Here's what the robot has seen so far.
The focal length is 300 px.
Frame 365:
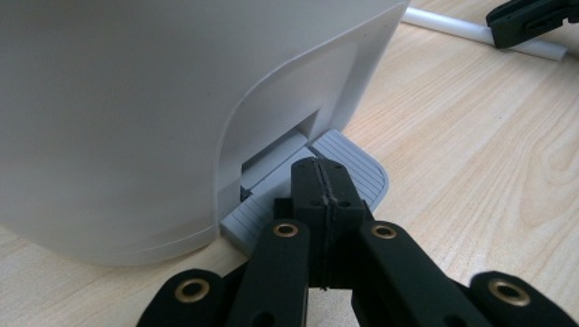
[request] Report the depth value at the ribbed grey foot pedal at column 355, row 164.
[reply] 13.0 cm
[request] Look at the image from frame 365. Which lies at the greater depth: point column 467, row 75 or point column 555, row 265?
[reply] point column 467, row 75
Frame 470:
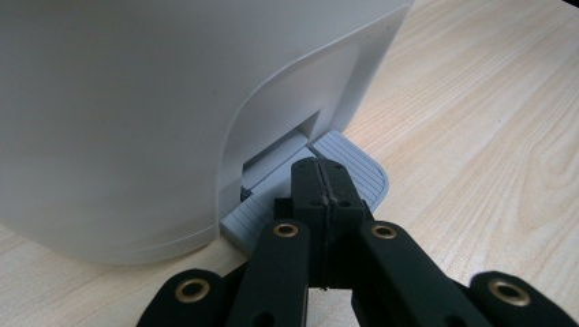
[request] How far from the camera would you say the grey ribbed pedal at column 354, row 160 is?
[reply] 11.9 cm
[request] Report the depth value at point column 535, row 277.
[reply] 12.3 cm
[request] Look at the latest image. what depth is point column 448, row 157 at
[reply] 15.8 cm
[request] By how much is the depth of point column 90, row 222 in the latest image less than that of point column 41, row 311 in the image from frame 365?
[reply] 2.3 cm
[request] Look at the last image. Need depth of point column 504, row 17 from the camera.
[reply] 28.5 cm
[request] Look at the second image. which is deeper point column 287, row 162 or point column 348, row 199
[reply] point column 287, row 162
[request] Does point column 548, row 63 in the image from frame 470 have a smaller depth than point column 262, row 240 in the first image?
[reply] no
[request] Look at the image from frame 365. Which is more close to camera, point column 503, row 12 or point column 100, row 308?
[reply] point column 100, row 308
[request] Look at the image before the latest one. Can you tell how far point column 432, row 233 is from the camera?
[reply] 12.8 cm
